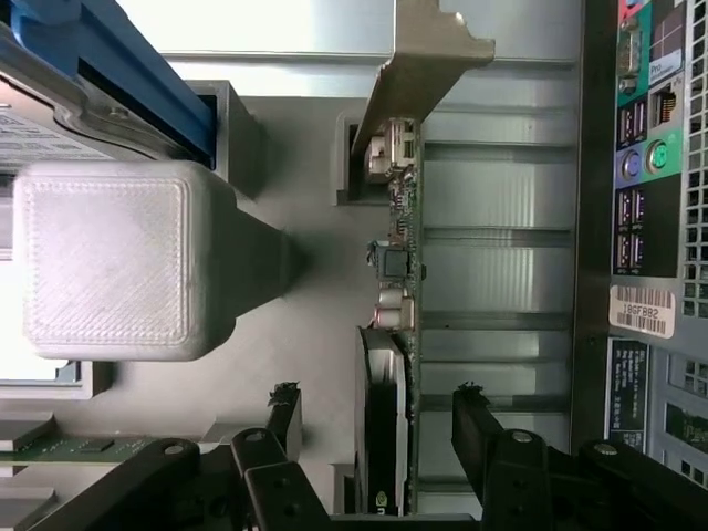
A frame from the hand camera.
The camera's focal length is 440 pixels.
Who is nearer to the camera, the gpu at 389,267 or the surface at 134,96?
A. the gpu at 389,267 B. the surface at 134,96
B. the surface at 134,96
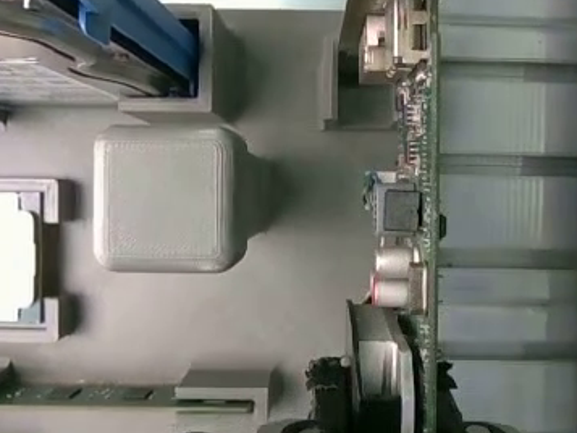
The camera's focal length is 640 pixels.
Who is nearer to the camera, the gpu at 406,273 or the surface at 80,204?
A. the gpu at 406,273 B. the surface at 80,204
A. the gpu at 406,273
